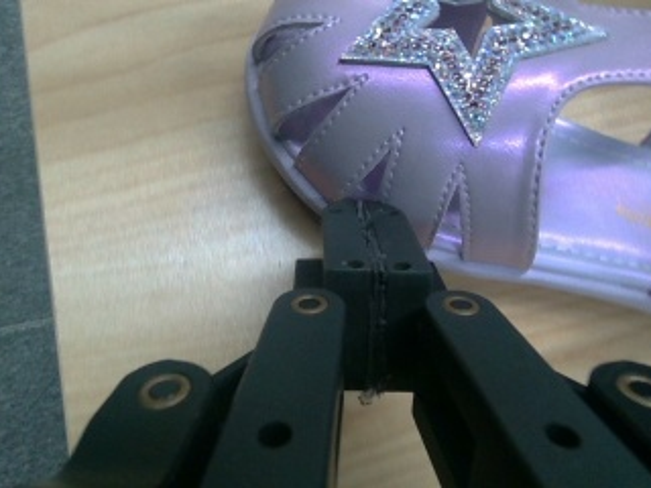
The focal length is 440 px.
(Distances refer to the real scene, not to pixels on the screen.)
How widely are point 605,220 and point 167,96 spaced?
0.430ft

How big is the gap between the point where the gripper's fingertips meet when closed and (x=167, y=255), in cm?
4.7

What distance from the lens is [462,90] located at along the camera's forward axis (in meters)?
0.09

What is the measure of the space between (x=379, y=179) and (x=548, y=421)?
0.192 ft

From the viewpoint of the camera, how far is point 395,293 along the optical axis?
80 mm

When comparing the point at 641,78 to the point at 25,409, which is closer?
the point at 641,78

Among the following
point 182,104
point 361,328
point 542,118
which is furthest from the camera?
point 182,104

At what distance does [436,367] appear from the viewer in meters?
0.07

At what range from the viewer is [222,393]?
2.60 inches

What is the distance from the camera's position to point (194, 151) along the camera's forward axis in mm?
121

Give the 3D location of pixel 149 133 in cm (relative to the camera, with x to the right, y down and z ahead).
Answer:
(-4.8, -3.0, 12.0)

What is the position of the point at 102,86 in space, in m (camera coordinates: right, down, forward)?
(-0.061, -0.043, 0.120)

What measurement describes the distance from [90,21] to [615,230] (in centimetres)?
16.3

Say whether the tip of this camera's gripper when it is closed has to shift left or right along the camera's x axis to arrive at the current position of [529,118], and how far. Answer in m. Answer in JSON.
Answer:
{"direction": "right", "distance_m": 0.042}

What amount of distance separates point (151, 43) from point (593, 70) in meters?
0.12

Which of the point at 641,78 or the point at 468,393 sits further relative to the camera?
the point at 641,78

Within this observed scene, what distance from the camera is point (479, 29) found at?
9.0 cm

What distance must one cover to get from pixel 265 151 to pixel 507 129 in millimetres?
63

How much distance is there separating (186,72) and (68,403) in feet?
0.30

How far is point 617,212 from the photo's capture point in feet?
0.42

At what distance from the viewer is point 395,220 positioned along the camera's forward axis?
9.6 cm

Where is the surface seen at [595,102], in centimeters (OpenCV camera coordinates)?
(9.5, -5.0, 15.3)

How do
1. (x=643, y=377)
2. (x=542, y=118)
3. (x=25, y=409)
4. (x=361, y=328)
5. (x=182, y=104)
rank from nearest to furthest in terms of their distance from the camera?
(x=643, y=377) < (x=361, y=328) < (x=542, y=118) < (x=182, y=104) < (x=25, y=409)

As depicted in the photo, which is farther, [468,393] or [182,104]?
[182,104]

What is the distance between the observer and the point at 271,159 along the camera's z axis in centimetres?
11.7

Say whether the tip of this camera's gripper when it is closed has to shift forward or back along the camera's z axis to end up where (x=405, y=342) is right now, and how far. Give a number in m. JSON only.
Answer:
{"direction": "back", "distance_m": 0.026}

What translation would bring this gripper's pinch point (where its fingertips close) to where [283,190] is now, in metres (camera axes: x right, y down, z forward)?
(-0.018, -0.010, 0.015)
